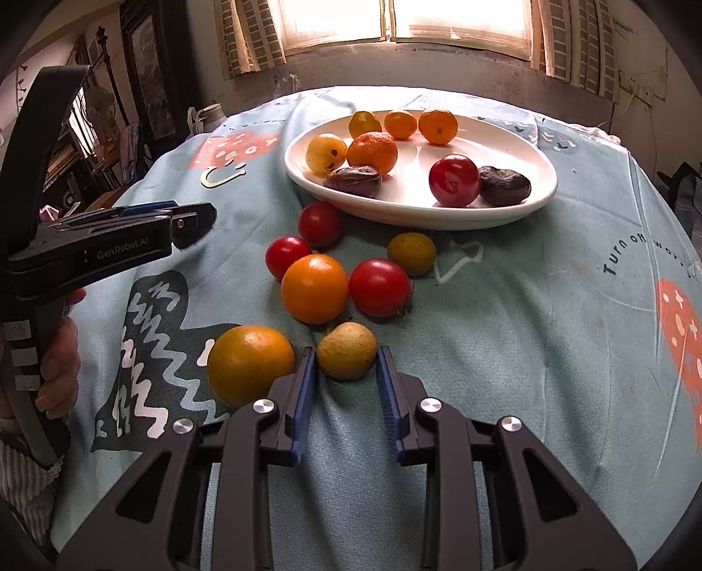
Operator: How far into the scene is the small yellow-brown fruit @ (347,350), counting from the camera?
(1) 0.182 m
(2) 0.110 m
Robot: 2
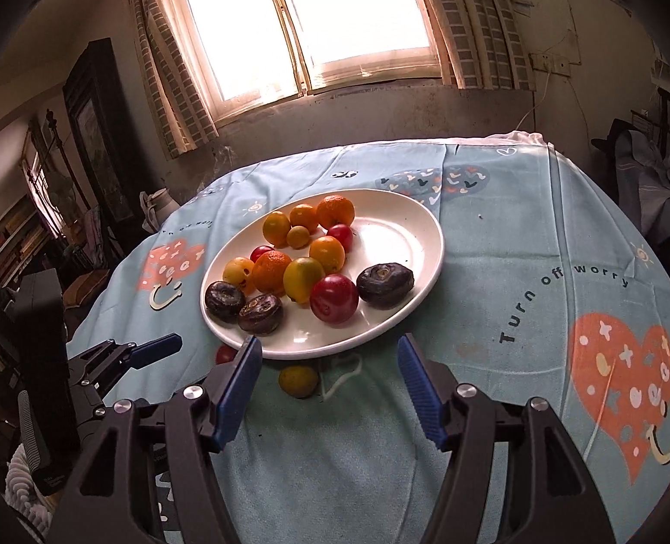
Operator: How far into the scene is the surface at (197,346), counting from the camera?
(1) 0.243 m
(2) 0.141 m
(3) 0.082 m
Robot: 1
